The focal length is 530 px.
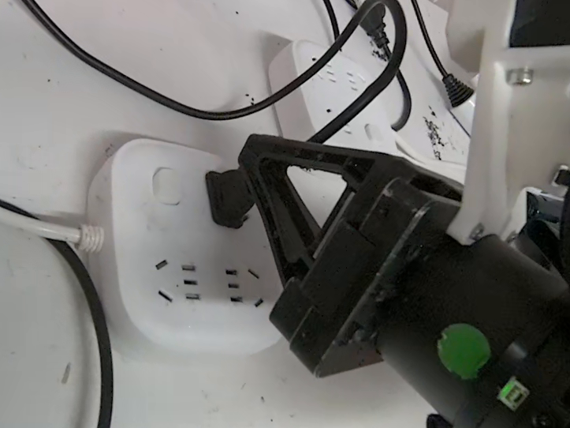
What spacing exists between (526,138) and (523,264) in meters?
0.039

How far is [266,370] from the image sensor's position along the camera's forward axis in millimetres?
287

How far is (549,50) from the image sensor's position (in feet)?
0.586

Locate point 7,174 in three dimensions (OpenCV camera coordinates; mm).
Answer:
(-126, -17, 222)

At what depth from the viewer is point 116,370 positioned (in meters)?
0.226

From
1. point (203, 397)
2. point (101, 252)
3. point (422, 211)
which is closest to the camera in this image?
point (422, 211)

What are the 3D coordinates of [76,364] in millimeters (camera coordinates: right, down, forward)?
(-89, 59, 214)

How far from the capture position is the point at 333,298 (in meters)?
0.174

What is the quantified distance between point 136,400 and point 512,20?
0.646ft

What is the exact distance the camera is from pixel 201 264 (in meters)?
0.244

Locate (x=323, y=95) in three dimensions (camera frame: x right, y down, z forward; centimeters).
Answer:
(2.4, -7.8, 38.1)

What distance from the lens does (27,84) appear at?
0.817ft

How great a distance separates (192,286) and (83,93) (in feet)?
0.387

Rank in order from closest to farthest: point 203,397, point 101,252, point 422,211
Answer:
point 422,211 < point 101,252 < point 203,397

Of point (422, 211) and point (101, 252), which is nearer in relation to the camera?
point (422, 211)

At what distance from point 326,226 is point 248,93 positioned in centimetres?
19.3

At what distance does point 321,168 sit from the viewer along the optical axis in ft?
0.701

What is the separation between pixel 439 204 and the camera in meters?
0.169

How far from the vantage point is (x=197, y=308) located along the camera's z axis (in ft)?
0.771

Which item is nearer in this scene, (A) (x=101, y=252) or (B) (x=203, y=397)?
(A) (x=101, y=252)

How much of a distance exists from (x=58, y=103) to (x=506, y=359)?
0.722ft

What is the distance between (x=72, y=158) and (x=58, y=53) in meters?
0.061

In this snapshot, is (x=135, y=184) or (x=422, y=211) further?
(x=135, y=184)
